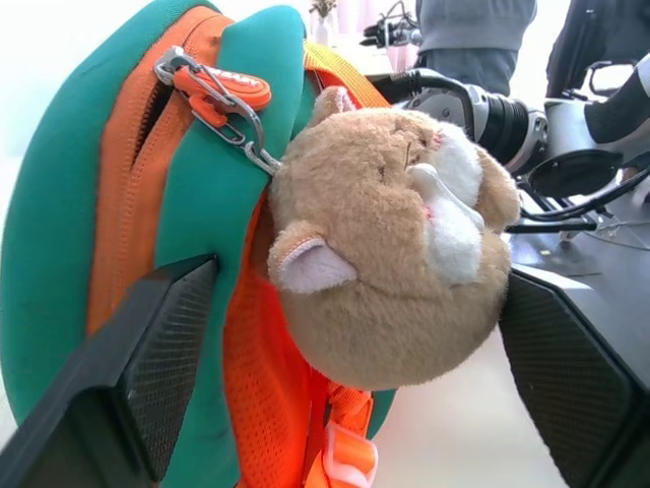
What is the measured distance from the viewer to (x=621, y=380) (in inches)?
2.32

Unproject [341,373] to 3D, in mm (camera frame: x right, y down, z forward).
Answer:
(4, 31, 96)

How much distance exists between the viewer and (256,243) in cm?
10.5

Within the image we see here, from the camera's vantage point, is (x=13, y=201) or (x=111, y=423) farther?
(x=13, y=201)

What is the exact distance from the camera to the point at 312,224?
9.2 centimetres

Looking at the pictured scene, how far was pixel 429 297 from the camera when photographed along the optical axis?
8.8 cm

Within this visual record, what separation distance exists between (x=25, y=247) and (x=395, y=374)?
0.097 meters

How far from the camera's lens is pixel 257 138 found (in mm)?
102

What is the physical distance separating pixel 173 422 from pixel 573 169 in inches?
13.15

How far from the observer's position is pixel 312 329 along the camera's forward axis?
9.5cm

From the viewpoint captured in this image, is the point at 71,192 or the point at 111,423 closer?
the point at 111,423

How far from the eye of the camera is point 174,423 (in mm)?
73

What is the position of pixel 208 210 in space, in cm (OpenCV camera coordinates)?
(-2.8, -0.8, 9.7)

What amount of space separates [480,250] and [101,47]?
0.119 metres

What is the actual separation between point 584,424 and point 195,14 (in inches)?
5.80

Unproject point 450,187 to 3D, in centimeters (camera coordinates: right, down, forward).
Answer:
(3.0, -1.4, 9.7)

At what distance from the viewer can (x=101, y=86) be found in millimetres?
104

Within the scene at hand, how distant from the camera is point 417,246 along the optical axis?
0.285 feet

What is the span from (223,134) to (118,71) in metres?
0.036

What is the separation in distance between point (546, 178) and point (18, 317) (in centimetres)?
34.3

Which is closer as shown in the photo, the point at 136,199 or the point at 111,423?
the point at 111,423
